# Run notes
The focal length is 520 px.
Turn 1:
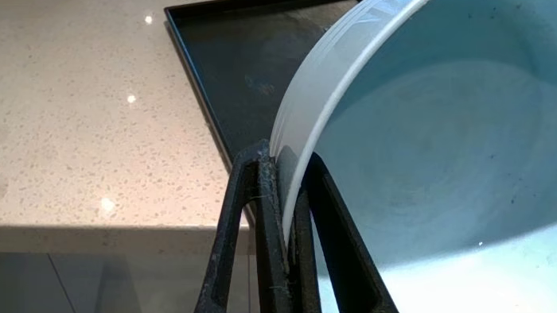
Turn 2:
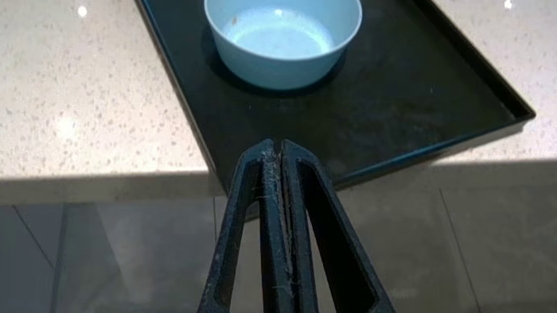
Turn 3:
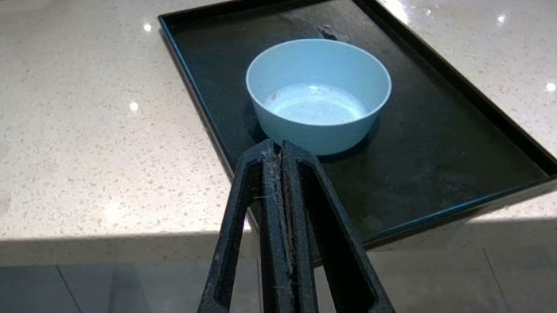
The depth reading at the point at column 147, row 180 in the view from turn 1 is 42.8 centimetres.
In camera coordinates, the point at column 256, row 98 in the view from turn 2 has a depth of 41.7 centimetres.
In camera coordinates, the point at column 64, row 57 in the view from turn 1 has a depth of 53.9 centimetres.
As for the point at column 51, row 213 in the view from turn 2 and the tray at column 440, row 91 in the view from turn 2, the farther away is the point at column 51, row 213 in the view from turn 2.
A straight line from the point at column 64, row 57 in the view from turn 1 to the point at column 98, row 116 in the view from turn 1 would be 10.7 centimetres long.
